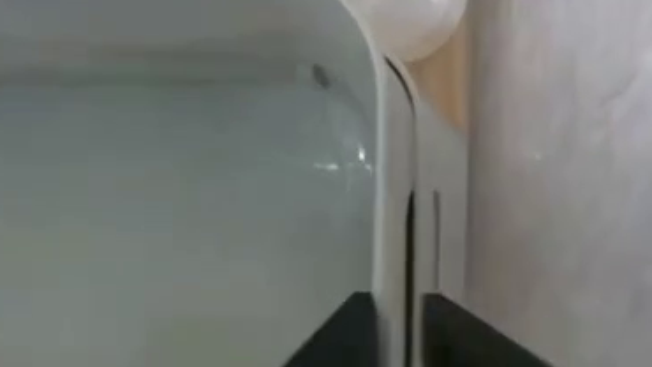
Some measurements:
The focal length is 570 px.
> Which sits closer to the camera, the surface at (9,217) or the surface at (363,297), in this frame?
That would be the surface at (363,297).
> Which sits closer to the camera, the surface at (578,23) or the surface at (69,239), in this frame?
That would be the surface at (69,239).
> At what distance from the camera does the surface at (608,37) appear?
The camera is 23.2 cm from the surface at (608,37).
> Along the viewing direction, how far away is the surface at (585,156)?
23.6 cm or so.
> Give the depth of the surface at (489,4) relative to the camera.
It's roughly 25.4 cm from the lens.
